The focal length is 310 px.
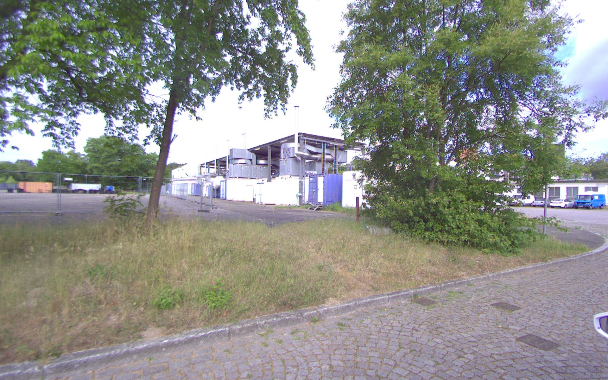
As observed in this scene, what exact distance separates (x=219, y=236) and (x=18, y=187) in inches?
3690

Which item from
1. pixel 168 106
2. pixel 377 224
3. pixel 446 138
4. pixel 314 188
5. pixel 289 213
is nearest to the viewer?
pixel 168 106

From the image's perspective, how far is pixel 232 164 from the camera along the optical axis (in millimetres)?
40440

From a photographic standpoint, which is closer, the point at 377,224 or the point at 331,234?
the point at 331,234

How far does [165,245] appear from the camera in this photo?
5.72m

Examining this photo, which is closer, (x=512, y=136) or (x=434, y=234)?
(x=512, y=136)

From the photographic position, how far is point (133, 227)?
6697 millimetres

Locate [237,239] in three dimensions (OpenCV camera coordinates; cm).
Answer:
(-156, 104, 711)

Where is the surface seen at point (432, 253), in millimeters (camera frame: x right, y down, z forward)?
(2623, 1217, 6464)

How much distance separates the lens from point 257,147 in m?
40.2

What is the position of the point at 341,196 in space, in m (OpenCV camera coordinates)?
(2.83, 0.31, 24.77)

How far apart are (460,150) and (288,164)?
2156cm

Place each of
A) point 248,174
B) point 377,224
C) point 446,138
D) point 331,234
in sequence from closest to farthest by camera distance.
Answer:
point 331,234 → point 377,224 → point 446,138 → point 248,174

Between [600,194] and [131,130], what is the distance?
6157cm

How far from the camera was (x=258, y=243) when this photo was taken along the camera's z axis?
6427 millimetres

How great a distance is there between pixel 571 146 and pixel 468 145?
224cm

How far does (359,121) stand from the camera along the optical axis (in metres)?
7.31

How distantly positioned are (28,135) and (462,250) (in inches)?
302

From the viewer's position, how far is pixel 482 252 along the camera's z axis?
7.14 m

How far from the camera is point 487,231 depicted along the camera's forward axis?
813 centimetres

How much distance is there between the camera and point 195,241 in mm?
6876

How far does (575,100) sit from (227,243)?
7.32 metres

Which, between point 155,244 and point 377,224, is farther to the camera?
point 377,224
